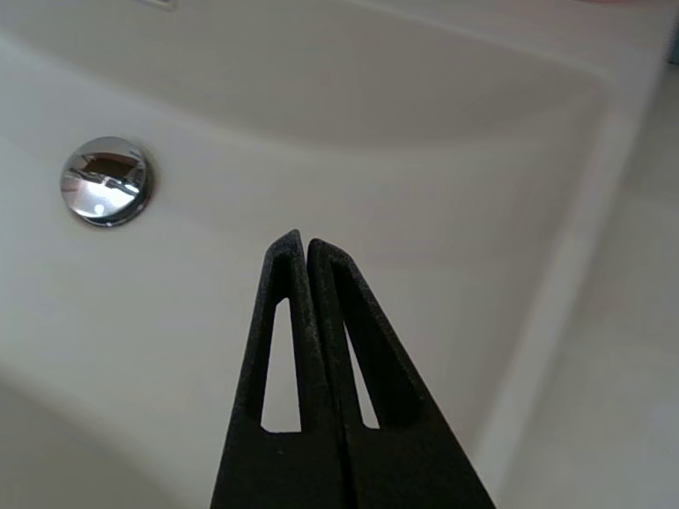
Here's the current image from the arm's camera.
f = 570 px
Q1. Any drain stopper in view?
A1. yes

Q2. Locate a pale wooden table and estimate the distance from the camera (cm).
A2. There isn't a pale wooden table in this view.

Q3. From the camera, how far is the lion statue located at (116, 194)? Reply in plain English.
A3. The camera can't see the lion statue from here.

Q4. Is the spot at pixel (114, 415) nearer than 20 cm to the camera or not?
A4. no

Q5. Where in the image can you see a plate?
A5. I can't see the plate here.

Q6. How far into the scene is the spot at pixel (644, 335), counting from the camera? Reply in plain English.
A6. Looking through the camera, the spot at pixel (644, 335) is about 30.3 cm away.

